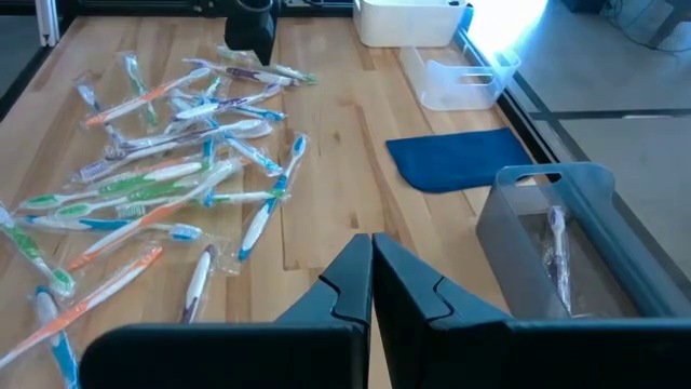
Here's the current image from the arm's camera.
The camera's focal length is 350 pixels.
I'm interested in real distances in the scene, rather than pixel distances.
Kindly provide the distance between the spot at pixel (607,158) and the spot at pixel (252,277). around 206.1 cm
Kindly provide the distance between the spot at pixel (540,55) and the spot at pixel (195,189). around 272.6 cm
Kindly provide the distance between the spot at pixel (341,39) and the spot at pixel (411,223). around 42.7 cm
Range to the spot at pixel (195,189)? around 38.2 cm
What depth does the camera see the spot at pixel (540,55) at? around 242.9 cm
